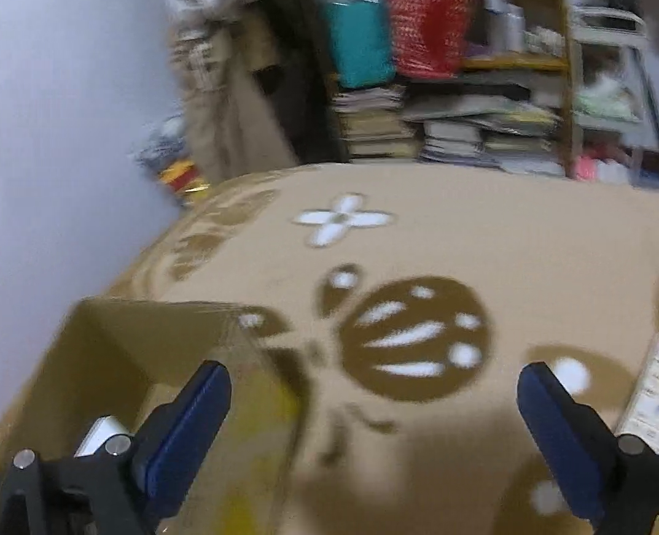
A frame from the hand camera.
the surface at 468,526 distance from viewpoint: 6 inches
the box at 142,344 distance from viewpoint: 10 inches
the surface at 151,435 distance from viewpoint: 3 inches
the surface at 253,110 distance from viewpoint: 42 inches
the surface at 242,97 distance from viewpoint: 41 inches
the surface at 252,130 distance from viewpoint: 43 inches
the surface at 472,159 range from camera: 40 inches
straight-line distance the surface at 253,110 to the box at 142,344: 38 inches
